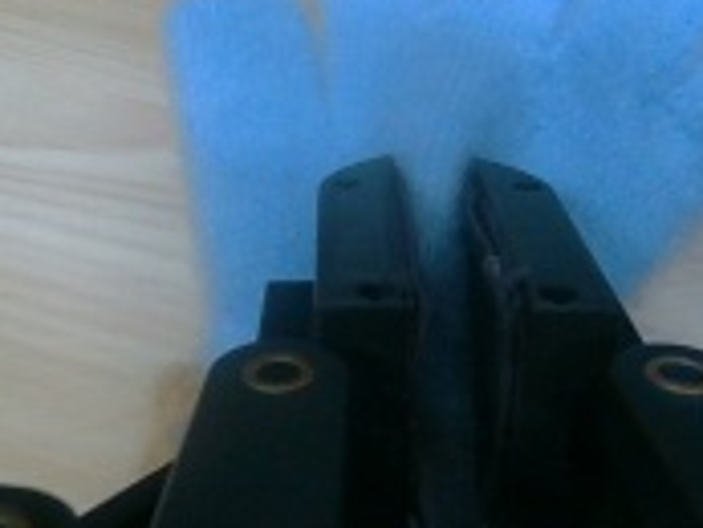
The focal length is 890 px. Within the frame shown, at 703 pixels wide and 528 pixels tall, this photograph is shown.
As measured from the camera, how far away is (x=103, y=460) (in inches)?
5.58

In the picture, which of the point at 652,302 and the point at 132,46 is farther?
the point at 132,46

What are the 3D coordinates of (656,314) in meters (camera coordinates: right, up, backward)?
(0.049, -0.008, -0.145)

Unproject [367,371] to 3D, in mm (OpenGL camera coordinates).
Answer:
(1, -9, -80)

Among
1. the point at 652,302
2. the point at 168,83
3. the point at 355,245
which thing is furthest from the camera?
the point at 168,83

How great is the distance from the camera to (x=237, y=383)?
0.07 m

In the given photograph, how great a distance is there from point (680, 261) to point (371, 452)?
0.09 meters

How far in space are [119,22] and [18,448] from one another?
0.08 metres

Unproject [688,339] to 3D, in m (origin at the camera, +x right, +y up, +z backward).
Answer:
(0.055, -0.012, -0.147)

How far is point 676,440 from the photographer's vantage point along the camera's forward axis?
0.215ft

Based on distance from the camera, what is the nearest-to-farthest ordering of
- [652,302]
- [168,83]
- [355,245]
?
[355,245] < [652,302] < [168,83]

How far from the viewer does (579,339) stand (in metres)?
0.08

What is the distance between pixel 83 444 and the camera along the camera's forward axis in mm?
143

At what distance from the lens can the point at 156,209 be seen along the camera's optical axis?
15.8 centimetres

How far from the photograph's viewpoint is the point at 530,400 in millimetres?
79

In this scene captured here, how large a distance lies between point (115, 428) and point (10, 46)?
0.08 m

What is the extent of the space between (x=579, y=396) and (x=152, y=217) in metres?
0.10

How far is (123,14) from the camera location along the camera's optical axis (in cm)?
17.4

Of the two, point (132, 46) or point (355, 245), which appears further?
point (132, 46)

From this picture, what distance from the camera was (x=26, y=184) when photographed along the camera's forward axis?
0.526 feet
